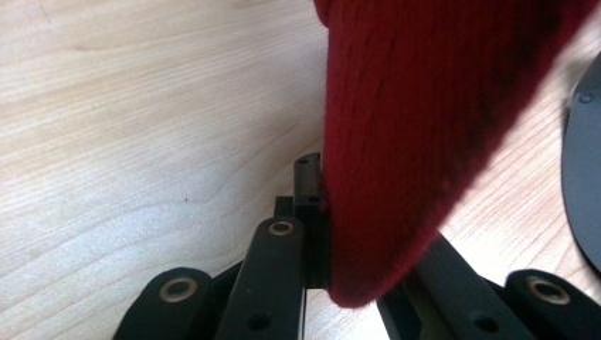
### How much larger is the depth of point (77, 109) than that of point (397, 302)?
2.8 inches

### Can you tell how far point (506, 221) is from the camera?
6.1 inches

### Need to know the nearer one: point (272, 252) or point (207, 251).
point (272, 252)

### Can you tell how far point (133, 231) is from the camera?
4.9 inches

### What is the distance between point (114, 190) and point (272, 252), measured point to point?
3.9 inches

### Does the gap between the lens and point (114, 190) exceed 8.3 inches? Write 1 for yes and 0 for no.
0

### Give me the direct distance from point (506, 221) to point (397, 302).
4.5 inches

